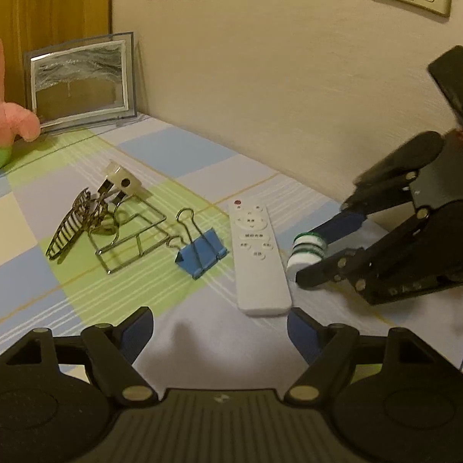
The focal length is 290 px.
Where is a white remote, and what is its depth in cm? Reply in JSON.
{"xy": [258, 257], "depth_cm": 22.6}
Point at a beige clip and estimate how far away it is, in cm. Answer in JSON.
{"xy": [124, 182], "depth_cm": 27.9}
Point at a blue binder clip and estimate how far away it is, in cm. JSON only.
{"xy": [201, 255], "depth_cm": 23.3}
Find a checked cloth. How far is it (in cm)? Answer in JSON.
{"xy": [0, 244], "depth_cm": 24.2}
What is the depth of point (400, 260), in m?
0.14
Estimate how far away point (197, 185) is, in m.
0.33
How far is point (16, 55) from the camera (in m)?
0.34
